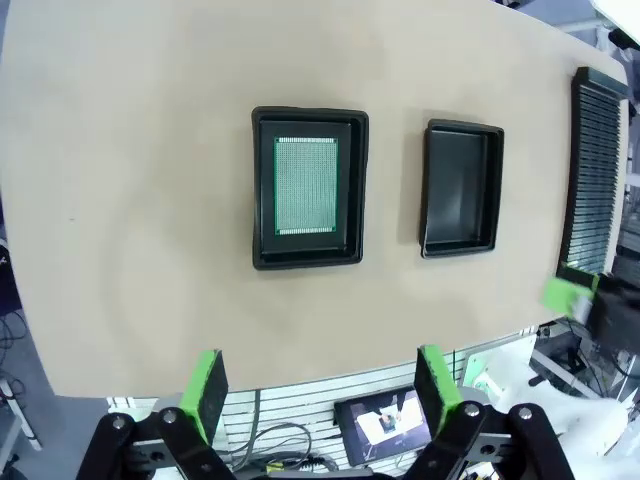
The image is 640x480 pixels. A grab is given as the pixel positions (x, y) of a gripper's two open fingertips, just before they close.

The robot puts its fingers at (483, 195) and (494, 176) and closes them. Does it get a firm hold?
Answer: No

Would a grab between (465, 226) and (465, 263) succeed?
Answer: Yes

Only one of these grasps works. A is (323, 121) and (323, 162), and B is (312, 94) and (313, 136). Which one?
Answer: B

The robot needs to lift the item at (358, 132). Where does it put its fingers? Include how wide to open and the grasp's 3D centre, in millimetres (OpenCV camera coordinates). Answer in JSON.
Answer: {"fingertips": [[335, 197], [371, 196]], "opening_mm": 48, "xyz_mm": [42, -60, 457]}

